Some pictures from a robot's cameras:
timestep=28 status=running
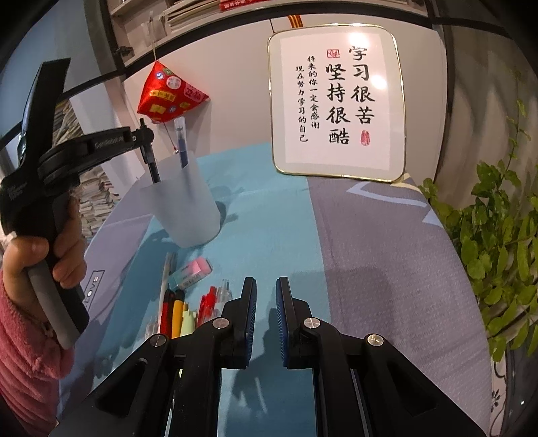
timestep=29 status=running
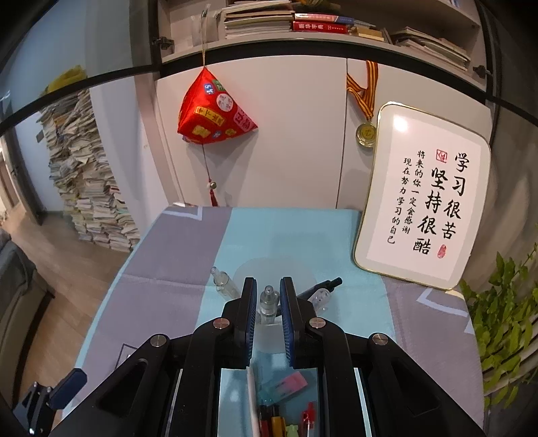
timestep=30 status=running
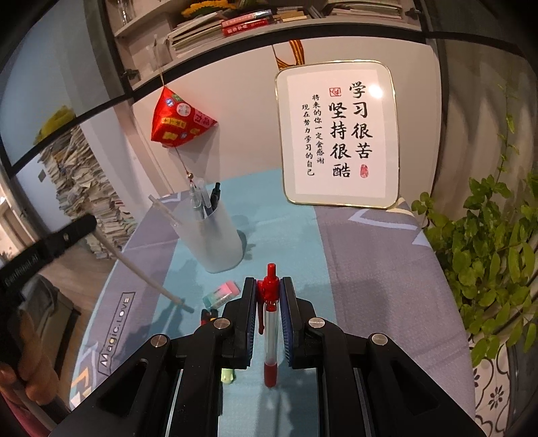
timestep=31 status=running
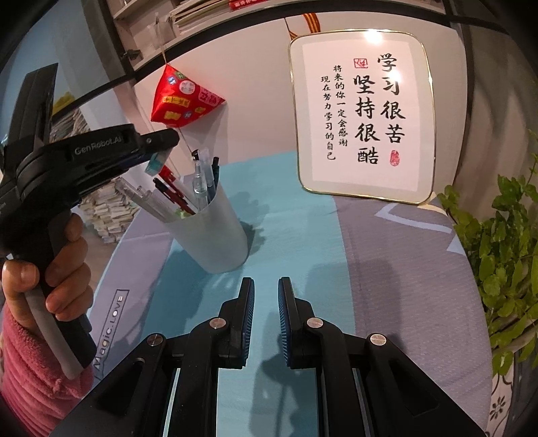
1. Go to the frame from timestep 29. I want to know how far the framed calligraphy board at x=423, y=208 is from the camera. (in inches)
About 8.6 inches
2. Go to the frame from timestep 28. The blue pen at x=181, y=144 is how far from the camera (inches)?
About 6.6 inches
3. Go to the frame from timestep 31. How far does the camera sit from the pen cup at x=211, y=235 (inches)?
About 7.8 inches
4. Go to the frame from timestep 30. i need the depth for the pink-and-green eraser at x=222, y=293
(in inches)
About 9.7 inches
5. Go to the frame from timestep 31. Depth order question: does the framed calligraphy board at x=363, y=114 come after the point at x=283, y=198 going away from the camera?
No
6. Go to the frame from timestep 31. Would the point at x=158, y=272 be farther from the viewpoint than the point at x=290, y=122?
No
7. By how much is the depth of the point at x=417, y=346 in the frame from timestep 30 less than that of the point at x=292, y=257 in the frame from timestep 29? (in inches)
6.5 inches
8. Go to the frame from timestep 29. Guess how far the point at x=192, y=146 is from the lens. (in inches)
About 21.7 inches
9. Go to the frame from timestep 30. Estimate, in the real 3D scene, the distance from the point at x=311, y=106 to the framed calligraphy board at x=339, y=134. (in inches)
About 2.5 inches
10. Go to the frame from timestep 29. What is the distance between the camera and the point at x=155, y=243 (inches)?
About 13.6 inches
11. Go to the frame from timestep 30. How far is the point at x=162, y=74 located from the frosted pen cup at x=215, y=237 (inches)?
About 24.6 inches
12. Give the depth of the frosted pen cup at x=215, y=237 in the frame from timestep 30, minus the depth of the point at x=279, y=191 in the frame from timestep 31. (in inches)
-2.9 inches
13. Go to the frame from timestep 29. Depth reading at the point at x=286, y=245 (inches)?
About 12.9 inches
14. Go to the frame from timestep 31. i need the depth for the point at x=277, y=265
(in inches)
About 9.1 inches
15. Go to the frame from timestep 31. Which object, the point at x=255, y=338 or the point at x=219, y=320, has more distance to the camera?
The point at x=255, y=338
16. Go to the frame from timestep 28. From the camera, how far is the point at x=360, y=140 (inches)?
About 9.3 inches
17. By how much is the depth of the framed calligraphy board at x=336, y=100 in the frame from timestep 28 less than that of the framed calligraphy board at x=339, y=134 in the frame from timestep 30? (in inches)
2.0 inches
